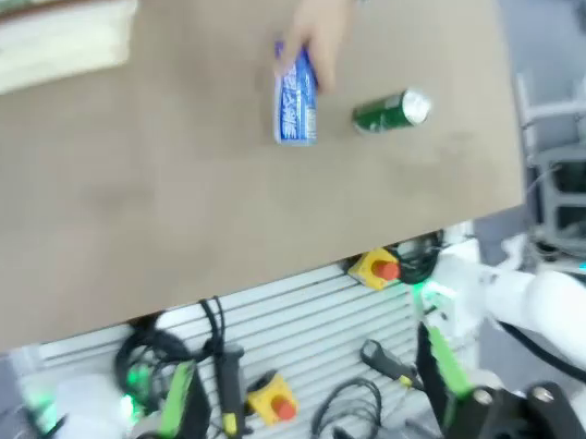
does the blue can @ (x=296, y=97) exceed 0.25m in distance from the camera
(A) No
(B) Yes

B

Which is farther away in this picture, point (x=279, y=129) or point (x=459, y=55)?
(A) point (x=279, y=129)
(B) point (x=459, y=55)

B

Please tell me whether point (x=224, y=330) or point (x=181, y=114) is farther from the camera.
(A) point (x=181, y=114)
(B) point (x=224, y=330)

B

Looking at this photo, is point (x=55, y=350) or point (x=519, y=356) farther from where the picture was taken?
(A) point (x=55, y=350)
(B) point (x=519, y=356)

B

